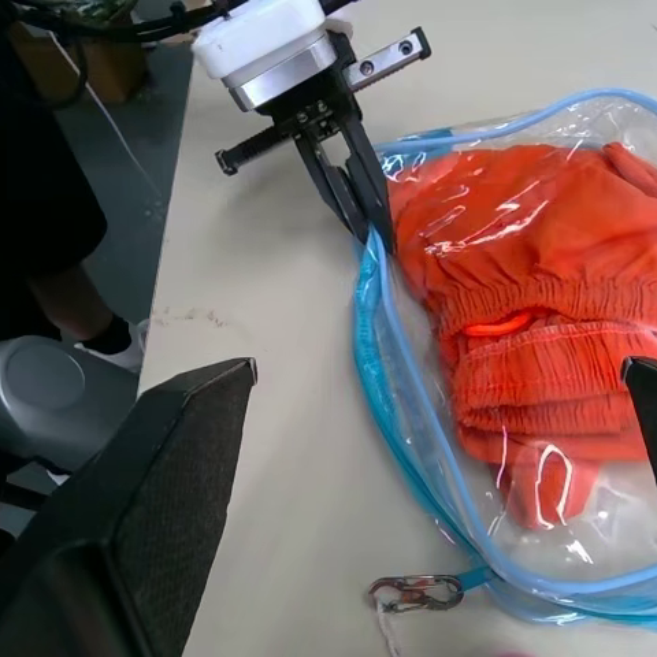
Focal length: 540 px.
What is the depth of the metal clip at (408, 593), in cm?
19.7
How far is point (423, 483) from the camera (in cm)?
21.2
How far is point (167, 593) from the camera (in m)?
0.065
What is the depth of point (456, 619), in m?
0.192
